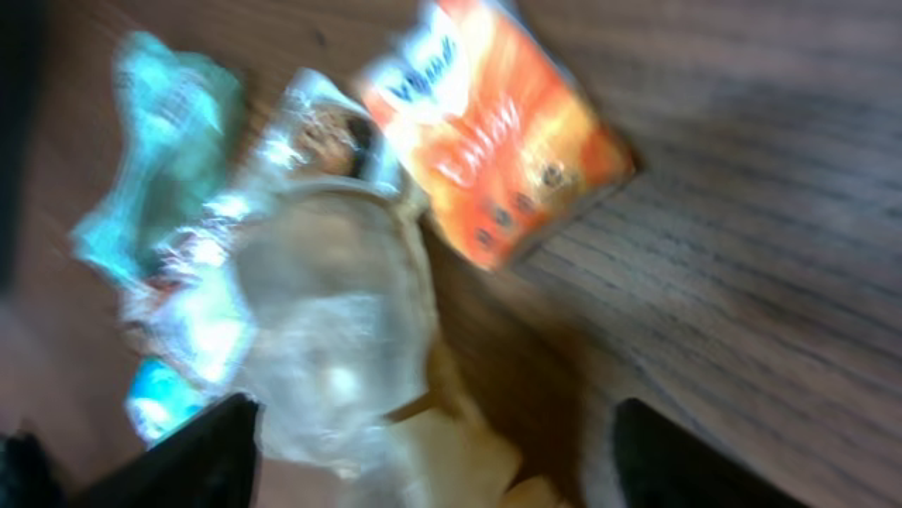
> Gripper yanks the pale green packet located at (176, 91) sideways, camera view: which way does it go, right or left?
right
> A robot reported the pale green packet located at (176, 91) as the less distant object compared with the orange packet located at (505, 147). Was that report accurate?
no
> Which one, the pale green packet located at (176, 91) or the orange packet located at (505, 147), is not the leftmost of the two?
the orange packet
